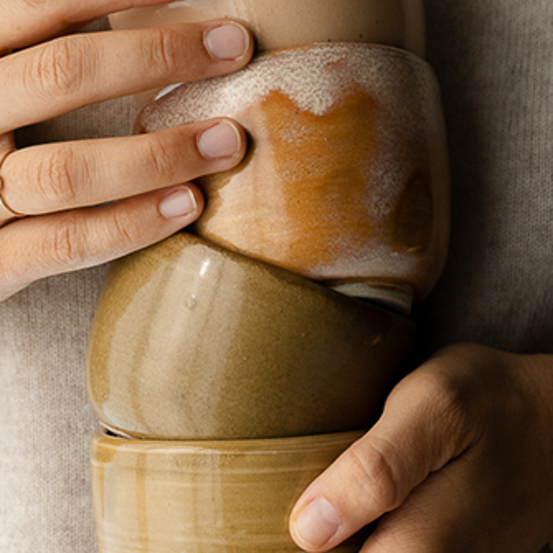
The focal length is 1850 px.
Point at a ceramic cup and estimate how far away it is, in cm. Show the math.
Position in the image: (233, 347)
Opposite edges: (91, 334), (398, 363)
Span in the image = sqrt((398 - 91)**2 + (363 - 334)**2) = 308 px
Actual span ~ 8.0 cm
Depth = focal length * actual span / span in the image = 1850 * 8.0 / 308 = 48.1 cm
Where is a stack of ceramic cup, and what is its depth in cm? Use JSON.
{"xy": [273, 269], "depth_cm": 47.9}
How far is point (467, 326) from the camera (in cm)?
57.0
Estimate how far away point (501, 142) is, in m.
0.56
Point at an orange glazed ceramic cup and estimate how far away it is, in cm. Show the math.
Position in the image: (329, 165)
Opposite edges: (197, 83), (444, 238)
Span in the image = sqrt((444 - 197)**2 + (238 - 83)**2) = 292 px
Actual span ~ 7.5 cm
Depth = focal length * actual span / span in the image = 1850 * 7.5 / 292 = 47.5 cm
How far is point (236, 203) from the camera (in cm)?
47.7
